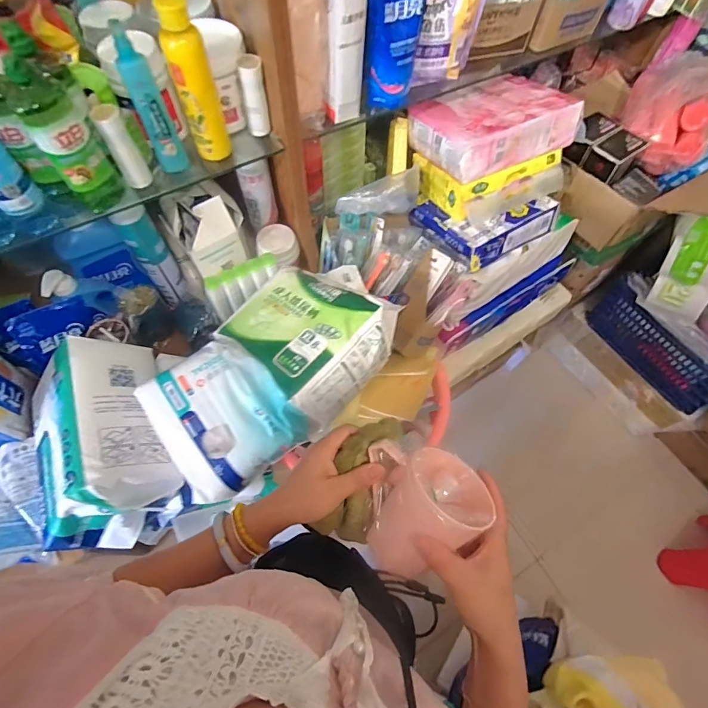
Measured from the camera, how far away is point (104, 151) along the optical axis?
0.613 meters

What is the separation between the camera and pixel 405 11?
0.685 m

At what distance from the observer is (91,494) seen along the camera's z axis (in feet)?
1.941

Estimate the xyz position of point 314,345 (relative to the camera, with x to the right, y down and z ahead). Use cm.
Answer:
(-7.0, -1.4, 70.1)

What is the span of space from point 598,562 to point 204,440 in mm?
1502

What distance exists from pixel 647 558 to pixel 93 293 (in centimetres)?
183.1

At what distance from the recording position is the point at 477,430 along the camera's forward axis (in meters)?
1.673

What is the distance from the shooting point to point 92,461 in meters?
0.609

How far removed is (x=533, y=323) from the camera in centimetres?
117.3

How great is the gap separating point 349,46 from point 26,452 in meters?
0.932

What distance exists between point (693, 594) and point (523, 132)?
58.89 inches

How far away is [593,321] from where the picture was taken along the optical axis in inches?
56.30

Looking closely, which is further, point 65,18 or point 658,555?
point 658,555

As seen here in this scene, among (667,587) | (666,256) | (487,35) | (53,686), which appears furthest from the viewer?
(667,587)

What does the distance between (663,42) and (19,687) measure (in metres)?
1.665

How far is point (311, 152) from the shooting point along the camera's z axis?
2.678 feet

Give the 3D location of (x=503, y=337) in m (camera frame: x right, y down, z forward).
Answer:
(0.431, -0.044, 1.144)

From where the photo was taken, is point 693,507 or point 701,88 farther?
point 693,507

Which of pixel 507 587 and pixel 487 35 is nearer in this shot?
pixel 507 587

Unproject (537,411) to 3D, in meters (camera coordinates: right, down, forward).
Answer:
(0.754, 0.241, 1.627)

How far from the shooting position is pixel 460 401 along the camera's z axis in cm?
168.0

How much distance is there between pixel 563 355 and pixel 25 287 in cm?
177.7

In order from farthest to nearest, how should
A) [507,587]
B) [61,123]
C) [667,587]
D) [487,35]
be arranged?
[667,587]
[487,35]
[61,123]
[507,587]
